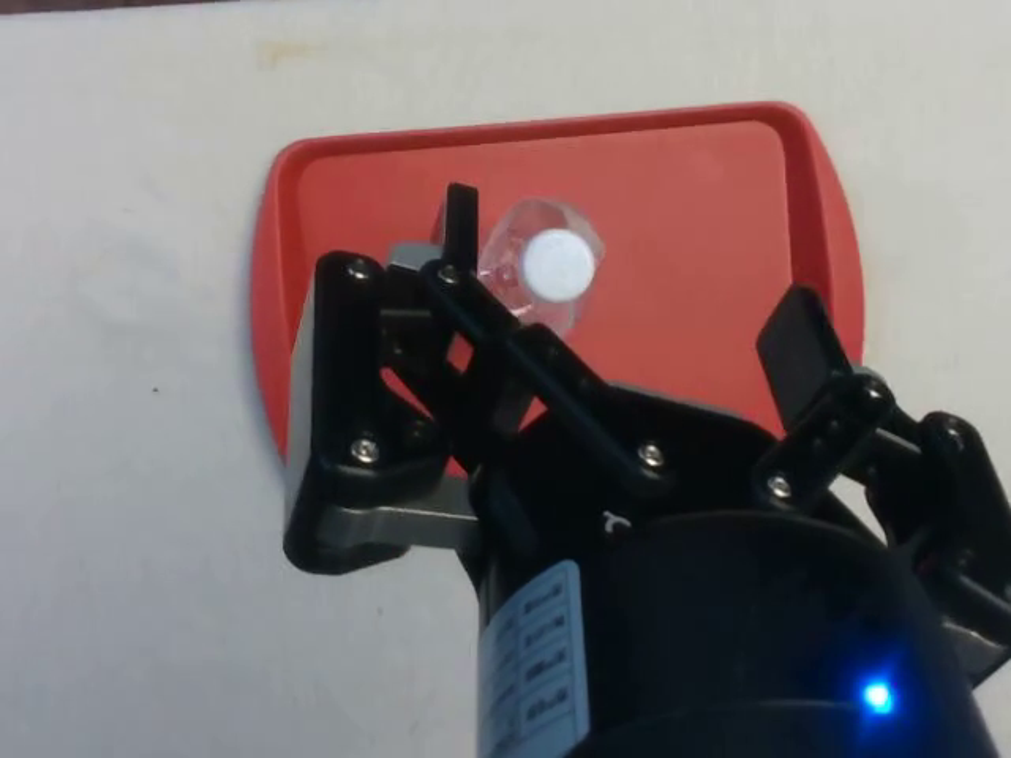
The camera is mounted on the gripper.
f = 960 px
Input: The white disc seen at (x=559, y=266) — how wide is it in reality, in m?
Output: ~0.032 m
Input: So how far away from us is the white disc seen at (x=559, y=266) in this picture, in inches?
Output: ~16.4 in
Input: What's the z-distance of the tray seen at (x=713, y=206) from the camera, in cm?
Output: ~64.2 cm
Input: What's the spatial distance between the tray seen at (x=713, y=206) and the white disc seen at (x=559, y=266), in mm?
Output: ~263 mm
